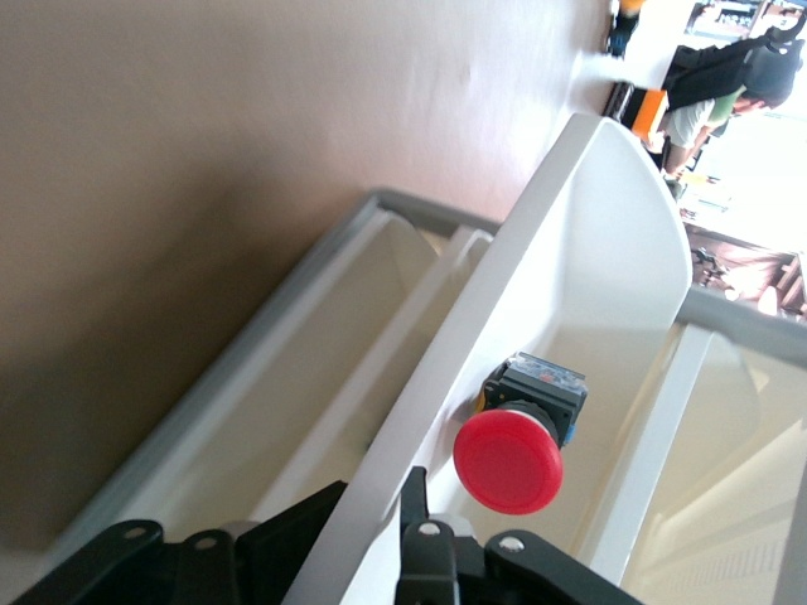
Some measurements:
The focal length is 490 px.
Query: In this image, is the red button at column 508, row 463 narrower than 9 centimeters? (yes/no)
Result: Yes
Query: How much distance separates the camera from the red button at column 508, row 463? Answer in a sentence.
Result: Relative to the camera, the red button at column 508, row 463 sits at a depth of 17.2 centimeters.
